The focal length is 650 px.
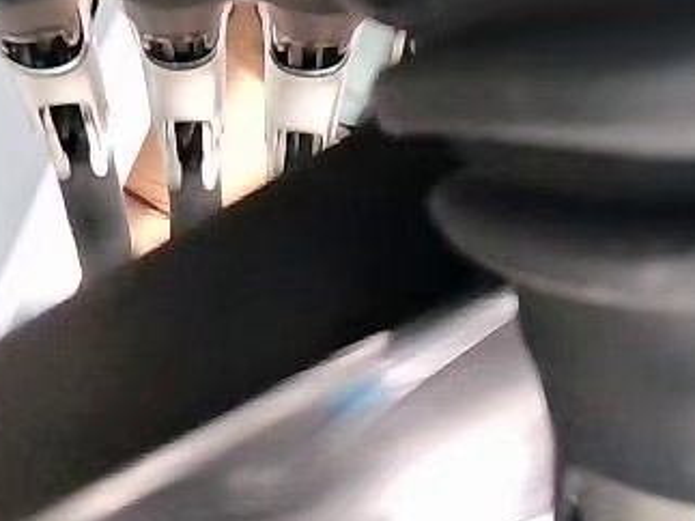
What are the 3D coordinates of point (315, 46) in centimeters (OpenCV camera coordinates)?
(-0.7, -4.0, 12.7)

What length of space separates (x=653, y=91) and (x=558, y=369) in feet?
0.09

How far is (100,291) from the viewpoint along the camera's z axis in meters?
0.11

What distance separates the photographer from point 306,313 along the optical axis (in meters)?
0.10

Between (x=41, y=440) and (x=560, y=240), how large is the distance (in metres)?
0.09

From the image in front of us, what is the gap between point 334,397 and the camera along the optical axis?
0.10m

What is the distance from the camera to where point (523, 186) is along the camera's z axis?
6.7 centimetres

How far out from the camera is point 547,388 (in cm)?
7.3

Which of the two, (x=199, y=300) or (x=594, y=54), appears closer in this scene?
(x=594, y=54)

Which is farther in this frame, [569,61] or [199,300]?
[199,300]

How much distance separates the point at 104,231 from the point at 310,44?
6.2 centimetres

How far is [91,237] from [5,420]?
0.05 metres

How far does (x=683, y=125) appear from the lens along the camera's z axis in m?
0.05

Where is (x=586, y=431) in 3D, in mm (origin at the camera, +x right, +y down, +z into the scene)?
(24, 18, 69)

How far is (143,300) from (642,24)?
3.30 inches

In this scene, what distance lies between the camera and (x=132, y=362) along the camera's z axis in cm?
10.6

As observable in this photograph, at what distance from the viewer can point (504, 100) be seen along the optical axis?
6.2 centimetres

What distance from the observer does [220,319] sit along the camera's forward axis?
10.5 centimetres

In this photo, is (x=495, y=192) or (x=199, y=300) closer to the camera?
(x=495, y=192)

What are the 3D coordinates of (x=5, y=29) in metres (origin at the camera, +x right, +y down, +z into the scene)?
(-0.055, -0.037, 0.102)
